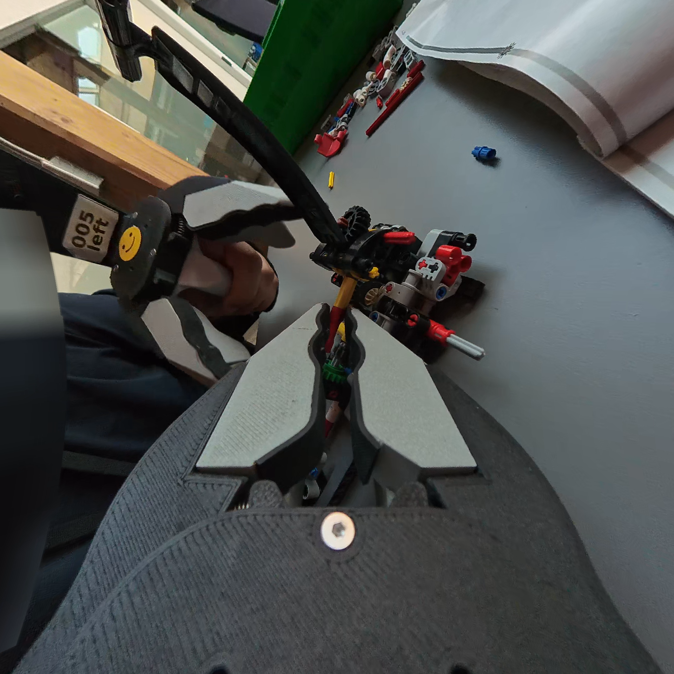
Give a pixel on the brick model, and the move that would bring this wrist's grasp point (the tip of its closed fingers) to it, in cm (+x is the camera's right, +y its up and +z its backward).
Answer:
(408, 277), offset (3.2, 1.2, 2.7)

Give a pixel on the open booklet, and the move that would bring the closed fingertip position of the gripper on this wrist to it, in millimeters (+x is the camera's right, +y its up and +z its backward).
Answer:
(547, 73), offset (71, 74, 58)

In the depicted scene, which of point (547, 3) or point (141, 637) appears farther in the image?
point (547, 3)

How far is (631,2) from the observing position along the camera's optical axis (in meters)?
0.082

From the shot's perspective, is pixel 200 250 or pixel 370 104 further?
pixel 370 104

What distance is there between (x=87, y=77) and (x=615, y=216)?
4.729 metres

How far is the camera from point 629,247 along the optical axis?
0.299 feet

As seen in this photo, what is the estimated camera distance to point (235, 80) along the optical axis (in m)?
4.131

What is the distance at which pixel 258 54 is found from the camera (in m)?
4.693

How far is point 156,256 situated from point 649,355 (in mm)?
239

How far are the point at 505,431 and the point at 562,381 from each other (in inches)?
1.56

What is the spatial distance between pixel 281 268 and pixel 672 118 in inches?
12.99

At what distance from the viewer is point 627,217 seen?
3.69 inches

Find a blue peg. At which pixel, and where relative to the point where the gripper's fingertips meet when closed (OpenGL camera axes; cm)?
(483, 152), offset (7.6, 8.1, 0.8)

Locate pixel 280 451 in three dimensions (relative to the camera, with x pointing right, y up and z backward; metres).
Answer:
(-0.013, -0.027, -0.067)

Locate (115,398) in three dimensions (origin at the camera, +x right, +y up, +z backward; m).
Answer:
(-0.214, -0.060, -0.273)

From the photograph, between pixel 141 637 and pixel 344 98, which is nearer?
pixel 141 637

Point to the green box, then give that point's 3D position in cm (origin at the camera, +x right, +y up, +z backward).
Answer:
[314,62], at (-3.0, 35.3, -36.3)

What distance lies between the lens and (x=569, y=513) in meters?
0.083

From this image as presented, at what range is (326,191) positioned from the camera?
32.2 cm

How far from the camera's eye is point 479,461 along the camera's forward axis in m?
0.066
